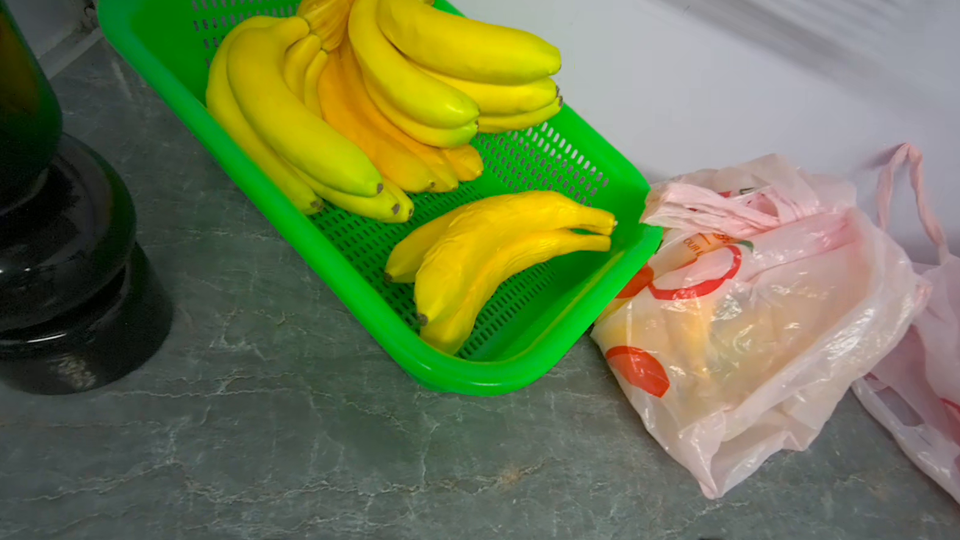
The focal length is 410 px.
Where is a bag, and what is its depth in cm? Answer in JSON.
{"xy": [766, 308], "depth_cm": 29.2}
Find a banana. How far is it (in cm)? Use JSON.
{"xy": [458, 46], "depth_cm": 29.8}
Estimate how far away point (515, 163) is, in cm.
39.9
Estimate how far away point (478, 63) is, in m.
0.298
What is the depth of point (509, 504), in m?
0.282
